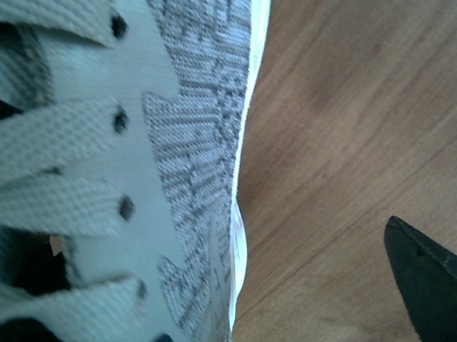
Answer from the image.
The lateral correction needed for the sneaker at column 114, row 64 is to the left.
